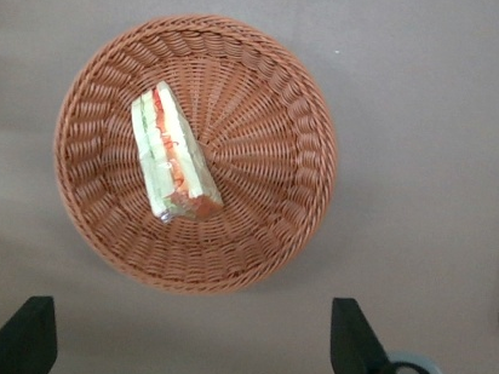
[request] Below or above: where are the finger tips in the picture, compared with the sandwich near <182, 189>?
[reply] Below.
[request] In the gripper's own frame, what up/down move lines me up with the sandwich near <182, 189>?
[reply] Down by 0.9 inches.
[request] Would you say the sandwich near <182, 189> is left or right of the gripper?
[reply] Left.
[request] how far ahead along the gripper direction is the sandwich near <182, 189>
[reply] 10.4 inches.
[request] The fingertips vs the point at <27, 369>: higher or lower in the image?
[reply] Higher.
